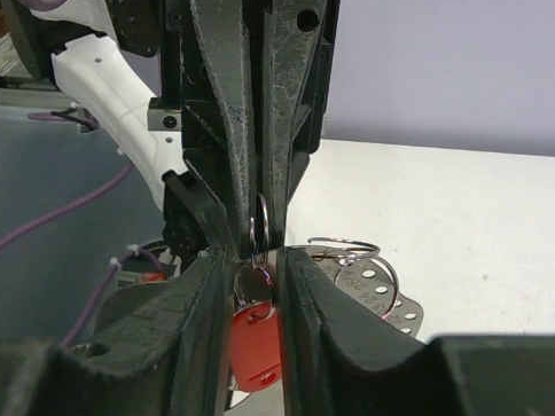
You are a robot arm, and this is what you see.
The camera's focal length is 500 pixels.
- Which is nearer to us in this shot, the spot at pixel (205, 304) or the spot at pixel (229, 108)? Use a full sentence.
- Measured from the camera, the closer of the spot at pixel (205, 304) and the spot at pixel (229, 108) is the spot at pixel (205, 304).
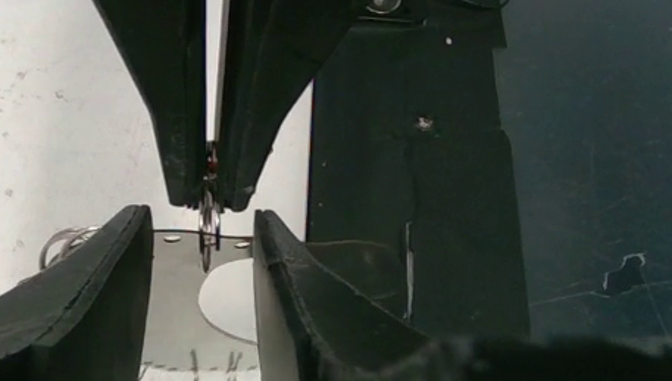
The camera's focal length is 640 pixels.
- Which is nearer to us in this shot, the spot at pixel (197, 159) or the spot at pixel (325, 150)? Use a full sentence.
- Measured from the camera, the closer of the spot at pixel (197, 159) and the spot at pixel (325, 150) is the spot at pixel (197, 159).
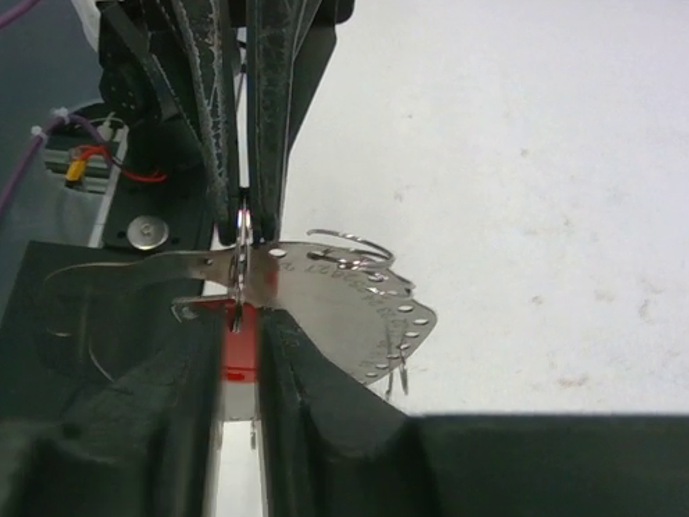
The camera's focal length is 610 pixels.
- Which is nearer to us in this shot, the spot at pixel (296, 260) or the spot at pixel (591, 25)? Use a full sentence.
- Measured from the camera, the closer of the spot at pixel (296, 260) and the spot at pixel (591, 25) is the spot at pixel (296, 260).
